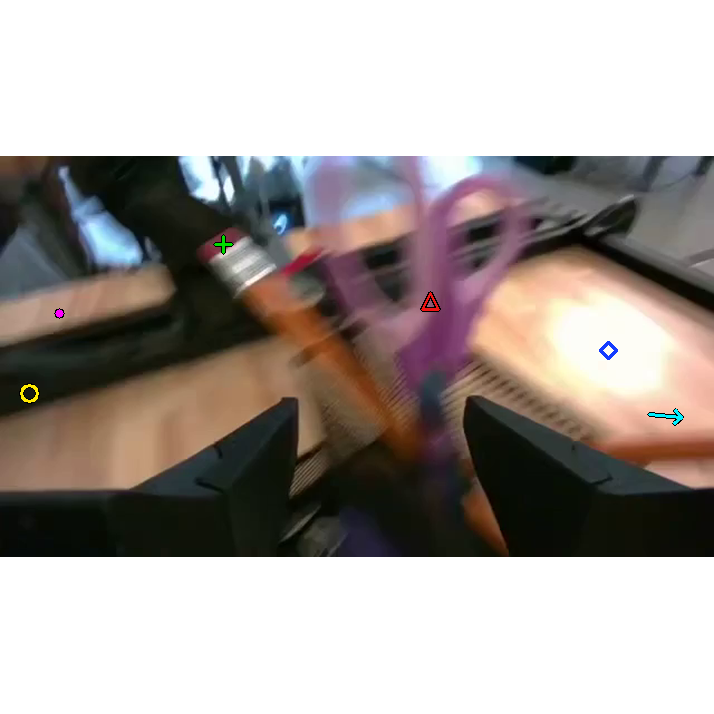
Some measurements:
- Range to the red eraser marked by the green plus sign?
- 235 millimetres
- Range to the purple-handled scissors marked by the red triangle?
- 115 millimetres
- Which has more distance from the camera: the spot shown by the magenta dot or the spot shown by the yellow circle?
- The spot shown by the magenta dot
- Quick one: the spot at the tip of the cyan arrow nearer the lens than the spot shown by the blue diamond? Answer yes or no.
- Yes
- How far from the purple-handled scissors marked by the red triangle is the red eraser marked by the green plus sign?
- 171 millimetres
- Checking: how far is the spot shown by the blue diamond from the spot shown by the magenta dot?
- 475 millimetres
